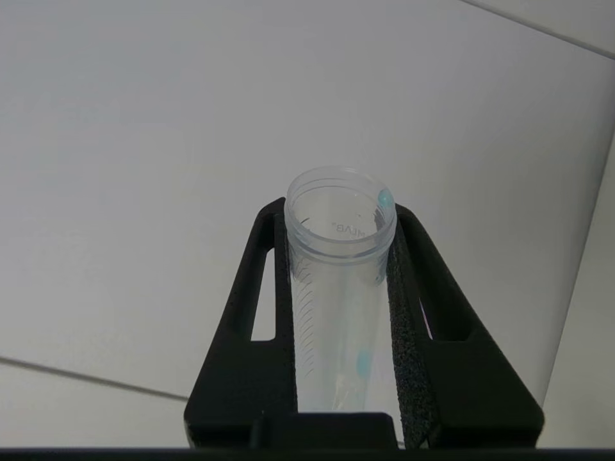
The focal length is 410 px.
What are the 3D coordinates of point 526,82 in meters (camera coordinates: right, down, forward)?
(0.203, -0.137, 0.384)

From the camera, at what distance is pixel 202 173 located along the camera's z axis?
0.344 m

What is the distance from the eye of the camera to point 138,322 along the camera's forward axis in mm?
348

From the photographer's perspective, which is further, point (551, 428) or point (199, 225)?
point (551, 428)

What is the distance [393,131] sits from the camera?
36.6cm

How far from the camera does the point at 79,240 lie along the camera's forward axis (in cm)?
33.9

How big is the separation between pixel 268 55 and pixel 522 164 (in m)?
0.251

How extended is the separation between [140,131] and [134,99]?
0.087 ft

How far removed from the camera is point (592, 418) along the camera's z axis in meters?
0.350

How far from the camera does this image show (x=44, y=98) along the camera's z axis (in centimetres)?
32.6

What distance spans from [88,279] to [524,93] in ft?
1.385

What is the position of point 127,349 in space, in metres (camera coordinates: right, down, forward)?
(-0.154, 0.102, 0.350)

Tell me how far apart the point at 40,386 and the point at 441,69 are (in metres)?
0.449

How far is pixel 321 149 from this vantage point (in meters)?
0.357

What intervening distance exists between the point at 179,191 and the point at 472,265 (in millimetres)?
269

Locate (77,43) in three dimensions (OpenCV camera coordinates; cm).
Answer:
(-18.6, -15.1, 32.7)

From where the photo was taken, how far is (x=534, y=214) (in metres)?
0.390

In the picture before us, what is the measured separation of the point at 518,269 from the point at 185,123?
32.8 centimetres

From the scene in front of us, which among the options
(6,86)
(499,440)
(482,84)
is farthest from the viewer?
(482,84)

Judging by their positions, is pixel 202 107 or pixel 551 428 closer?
pixel 202 107

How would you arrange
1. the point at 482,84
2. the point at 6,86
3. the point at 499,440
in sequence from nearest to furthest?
the point at 499,440
the point at 6,86
the point at 482,84

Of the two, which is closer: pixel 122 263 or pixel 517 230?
pixel 122 263

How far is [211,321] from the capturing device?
35.6cm
